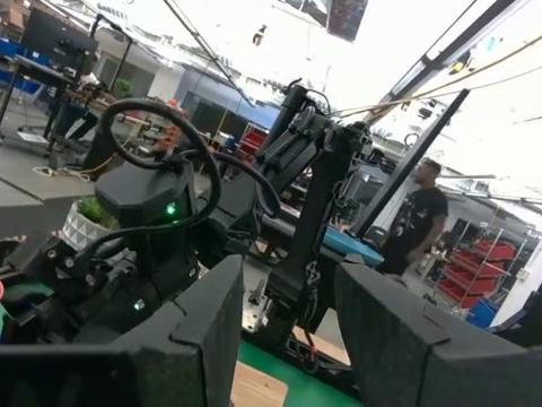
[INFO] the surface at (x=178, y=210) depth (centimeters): 29
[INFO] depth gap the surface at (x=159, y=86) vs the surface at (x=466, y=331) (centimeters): 544
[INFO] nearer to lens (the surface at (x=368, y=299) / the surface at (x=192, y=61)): surface at (x=368, y=299)
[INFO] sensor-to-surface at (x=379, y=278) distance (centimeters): 9
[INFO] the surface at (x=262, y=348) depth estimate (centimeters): 70
